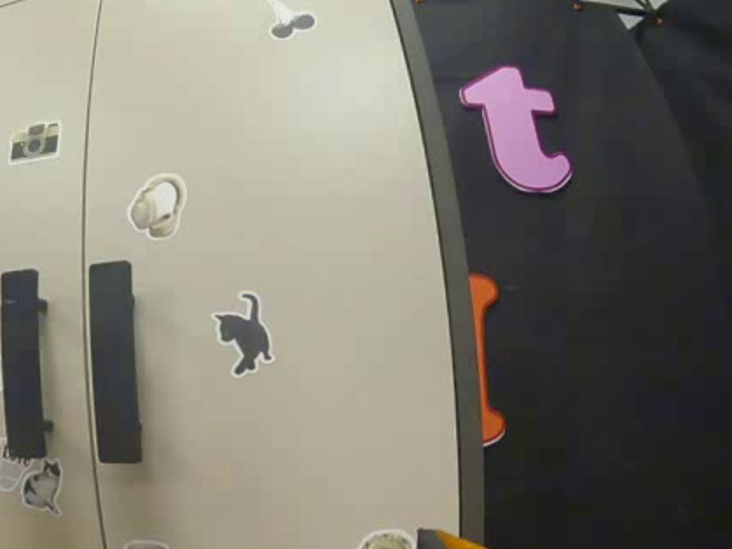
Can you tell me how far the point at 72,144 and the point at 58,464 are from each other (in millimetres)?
277

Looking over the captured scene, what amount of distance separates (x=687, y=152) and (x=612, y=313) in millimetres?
413

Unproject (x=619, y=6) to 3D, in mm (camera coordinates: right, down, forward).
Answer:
(627, -716, 1083)

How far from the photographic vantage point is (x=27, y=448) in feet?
1.009

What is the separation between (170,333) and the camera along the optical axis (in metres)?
0.356

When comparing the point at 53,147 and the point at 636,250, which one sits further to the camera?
the point at 636,250

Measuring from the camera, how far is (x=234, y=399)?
0.352 metres

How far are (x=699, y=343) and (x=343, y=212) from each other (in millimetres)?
848

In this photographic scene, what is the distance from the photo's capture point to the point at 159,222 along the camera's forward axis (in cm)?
37.0

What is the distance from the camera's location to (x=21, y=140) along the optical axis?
0.380 m

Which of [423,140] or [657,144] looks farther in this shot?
[657,144]

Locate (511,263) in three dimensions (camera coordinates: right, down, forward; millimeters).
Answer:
(256, -25, 961)

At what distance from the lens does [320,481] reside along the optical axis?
34.8 centimetres

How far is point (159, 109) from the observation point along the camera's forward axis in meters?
0.389

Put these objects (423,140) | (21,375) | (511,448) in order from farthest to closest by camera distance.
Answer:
(511,448) > (423,140) > (21,375)

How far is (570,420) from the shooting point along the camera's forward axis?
35.70 inches

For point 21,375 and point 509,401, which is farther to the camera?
point 509,401

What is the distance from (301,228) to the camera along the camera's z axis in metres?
0.378

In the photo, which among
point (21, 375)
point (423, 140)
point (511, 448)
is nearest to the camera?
point (21, 375)

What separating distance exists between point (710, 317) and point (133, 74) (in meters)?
1.014

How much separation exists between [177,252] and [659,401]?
0.895m

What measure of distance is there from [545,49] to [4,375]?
1146 millimetres

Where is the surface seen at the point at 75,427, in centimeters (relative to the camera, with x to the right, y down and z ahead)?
(-20.0, 12.1, 33.9)
